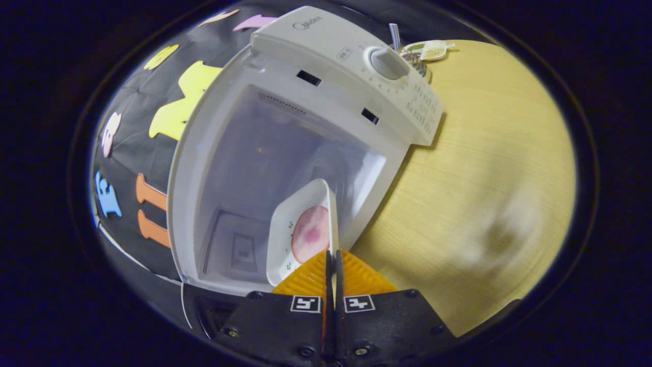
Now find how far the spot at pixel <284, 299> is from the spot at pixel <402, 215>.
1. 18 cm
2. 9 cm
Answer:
1. 18 cm
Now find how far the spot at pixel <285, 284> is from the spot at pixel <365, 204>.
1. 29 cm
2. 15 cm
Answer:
2. 15 cm
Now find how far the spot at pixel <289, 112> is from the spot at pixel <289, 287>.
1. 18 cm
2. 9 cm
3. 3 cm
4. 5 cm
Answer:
1. 18 cm
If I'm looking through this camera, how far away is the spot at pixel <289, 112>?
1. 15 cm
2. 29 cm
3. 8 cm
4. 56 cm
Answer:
1. 15 cm
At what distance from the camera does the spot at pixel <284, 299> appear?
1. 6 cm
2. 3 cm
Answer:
1. 6 cm
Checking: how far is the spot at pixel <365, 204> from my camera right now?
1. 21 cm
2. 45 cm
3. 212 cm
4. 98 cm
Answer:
1. 21 cm
